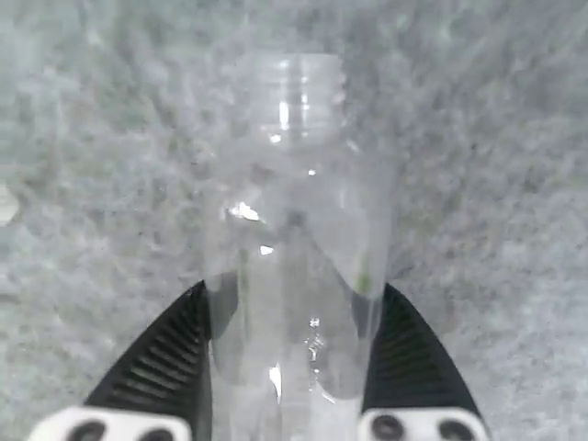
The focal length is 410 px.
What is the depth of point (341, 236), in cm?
11.0
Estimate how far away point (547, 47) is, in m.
0.096
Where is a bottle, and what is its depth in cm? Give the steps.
Location: (299, 209)
Endpoints: (205, 246), (387, 246)
Size in the image = 387 − 205 = 182 px
True size ≈ 5.0 cm
Distance = focal length × true size ÷ size in the image = 410 × 5.0 ÷ 182 = 11.3 cm
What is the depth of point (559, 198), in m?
0.112
